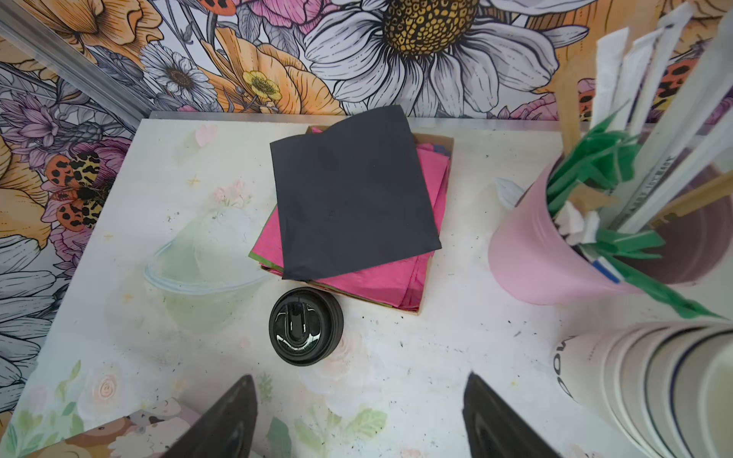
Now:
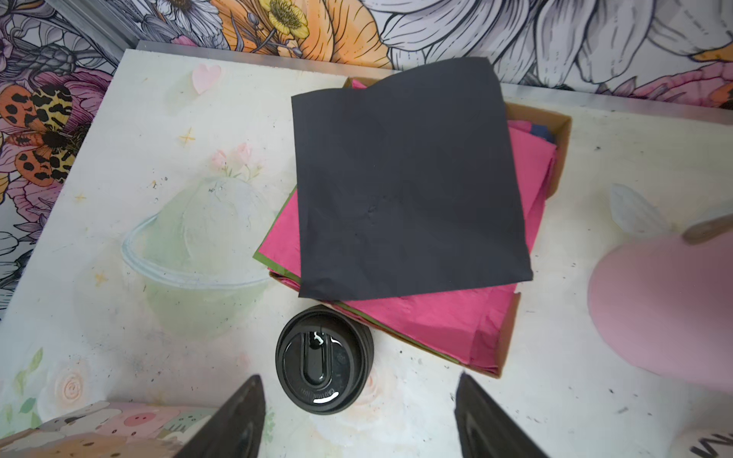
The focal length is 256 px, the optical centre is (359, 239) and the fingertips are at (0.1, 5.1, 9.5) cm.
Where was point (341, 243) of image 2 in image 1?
[311, 239]
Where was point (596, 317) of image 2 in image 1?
[495, 272]
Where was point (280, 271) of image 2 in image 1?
[268, 265]
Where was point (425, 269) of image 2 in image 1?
[369, 250]
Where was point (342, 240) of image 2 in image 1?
[311, 237]
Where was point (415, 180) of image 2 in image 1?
[358, 191]
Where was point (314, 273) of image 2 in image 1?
[293, 263]
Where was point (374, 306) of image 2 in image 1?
[336, 280]
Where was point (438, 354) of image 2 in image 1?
[380, 304]
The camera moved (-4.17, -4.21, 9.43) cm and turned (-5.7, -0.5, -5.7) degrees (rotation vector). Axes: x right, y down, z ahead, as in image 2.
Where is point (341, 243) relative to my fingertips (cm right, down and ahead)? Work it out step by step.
Match in image 1: (311, 239)
Lens distortion: small
Corrected for the turn = (311, 239) rotated by (5.7, 0.5, 5.7) degrees = (315, 209)
Disparity in y = 209 - 243 = -34 px
Pixels from centre = 209 - 239 = -30 px
Depth = (focal length * move down - pixels from centre * move ahead) / disparity = (256 * (-4.21) - (-30) * 9.43) / (-34) = (-1077.76 - (-282.9)) / (-34) = -794.86 / (-34) = 23.4 cm
Right of the camera = (x - centre x) * depth / focal length = (341 - 359) * 23.4 / 256 = -1.6 cm
Down from the camera = (y - centre y) * depth / focal length = (243 - 239) * 23.4 / 256 = 0.4 cm
Offset = (right, down, depth) - fingertips = (-1.6, 0.4, 23.4) - (0.1, 5.1, 9.5) = (-1.7, -4.7, 13.9) cm
Between the fingers? no
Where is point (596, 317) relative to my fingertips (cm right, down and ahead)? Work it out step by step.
Match in image 1: (495, 272)
Lens distortion: small
Corrected for the turn = (495, 272) rotated by (5.7, 0.5, 5.7) degrees = (494, 260)
Disparity in x = 494 - 596 = -102 px
Pixels from centre = 494 - 359 = 135 px
Depth = (focal length * move right - pixels from centre * move ahead) / disparity = (256 * (-4.17) - 135 * 9.43) / (-102) = (-1067.52 - 1273.05) / (-102) = -2340.57 / (-102) = 22.9 cm
Right of the camera ~ 21.2 cm
Down from the camera ~ 6.5 cm
Offset = (right, down, depth) - fingertips = (21.2, 6.5, 22.9) - (0.1, 5.1, 9.5) = (21.1, 1.4, 13.4) cm
Between the fingers? no
